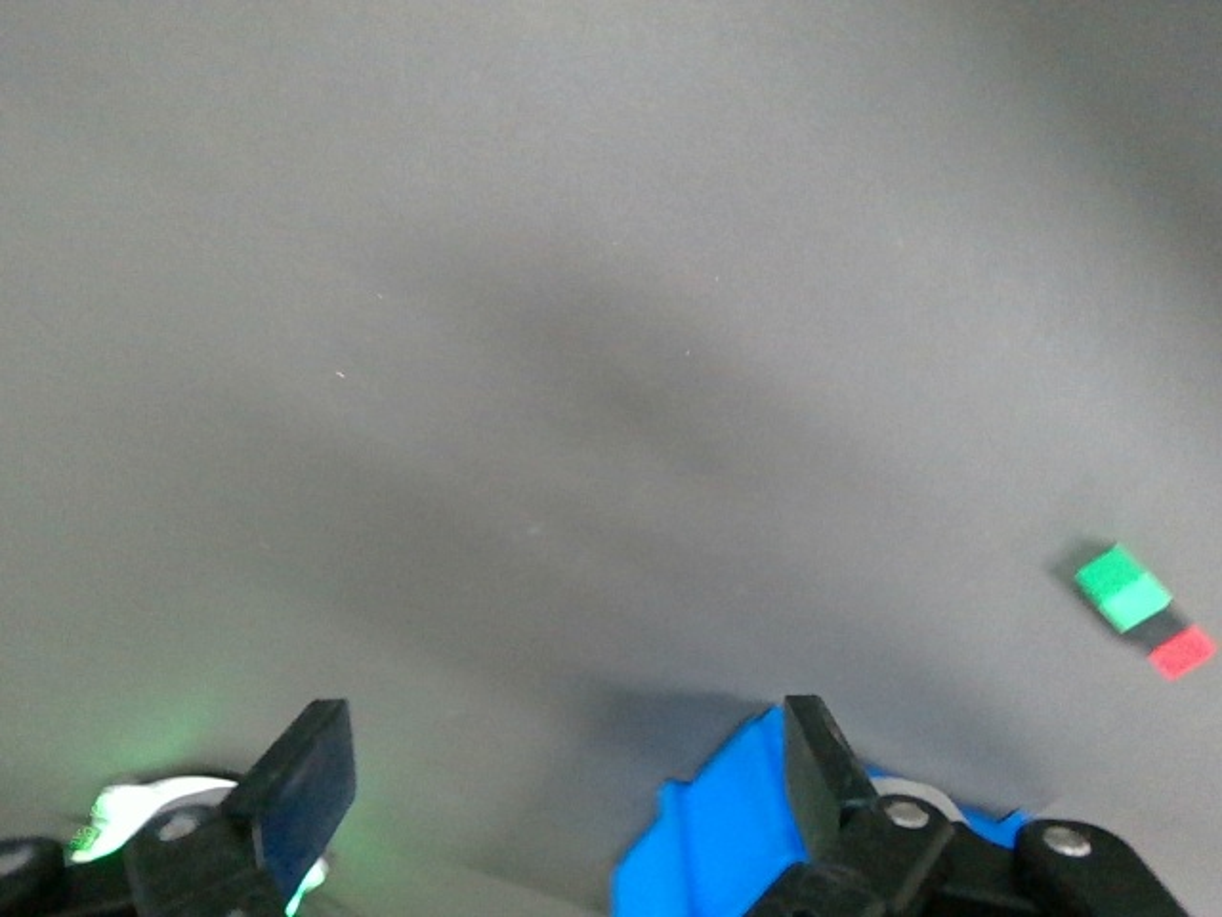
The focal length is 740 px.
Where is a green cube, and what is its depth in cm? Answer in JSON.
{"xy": [1127, 593], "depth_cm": 50.1}
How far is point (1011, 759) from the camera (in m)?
0.629
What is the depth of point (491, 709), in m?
0.588
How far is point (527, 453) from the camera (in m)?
0.480
